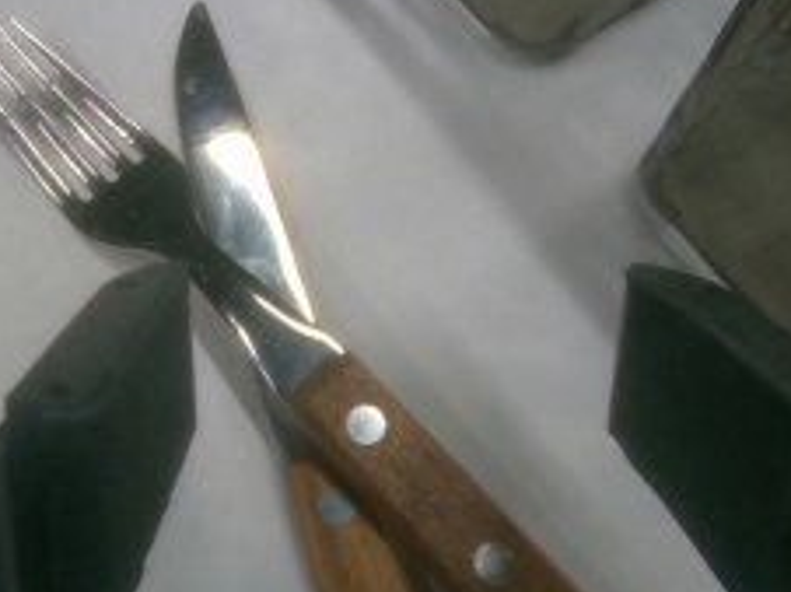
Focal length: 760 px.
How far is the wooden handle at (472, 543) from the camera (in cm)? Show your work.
Physical size ≈ 1.3 cm
Edges: (438, 577), (503, 514)
Size in the image = √((503 − 438)² + (577 − 514)²) = 91 px
Distance from the camera = focal length × physical size / size in the image = 760 × 1.3 / 91 = 10.9 cm
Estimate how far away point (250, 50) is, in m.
0.171
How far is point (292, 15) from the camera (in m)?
0.175
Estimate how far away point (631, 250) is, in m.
0.149
